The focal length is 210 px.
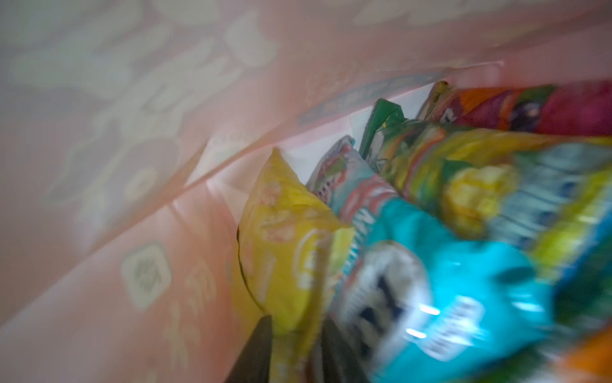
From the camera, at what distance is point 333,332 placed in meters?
0.08

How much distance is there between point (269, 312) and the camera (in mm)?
87

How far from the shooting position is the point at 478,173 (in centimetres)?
10.4

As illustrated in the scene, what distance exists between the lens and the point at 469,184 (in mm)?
103

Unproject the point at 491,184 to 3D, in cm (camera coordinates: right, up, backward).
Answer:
(9.0, 0.8, -9.7)

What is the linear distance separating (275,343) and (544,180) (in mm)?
123

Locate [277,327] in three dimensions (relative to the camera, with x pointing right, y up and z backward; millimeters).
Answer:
(-7, -45, -83)

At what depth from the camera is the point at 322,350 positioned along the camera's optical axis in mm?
80

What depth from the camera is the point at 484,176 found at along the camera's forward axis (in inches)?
4.00

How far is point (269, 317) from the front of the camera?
8.9 cm

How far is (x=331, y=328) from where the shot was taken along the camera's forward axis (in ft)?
0.27
